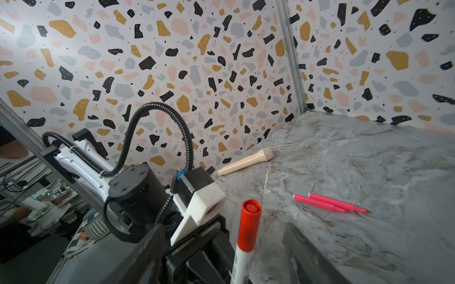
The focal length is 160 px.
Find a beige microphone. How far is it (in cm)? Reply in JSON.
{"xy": [264, 155], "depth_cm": 59.7}
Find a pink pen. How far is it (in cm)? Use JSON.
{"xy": [351, 207], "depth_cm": 35.7}
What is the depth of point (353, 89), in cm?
58.6
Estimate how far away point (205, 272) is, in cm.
16.0
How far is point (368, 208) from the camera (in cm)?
35.2
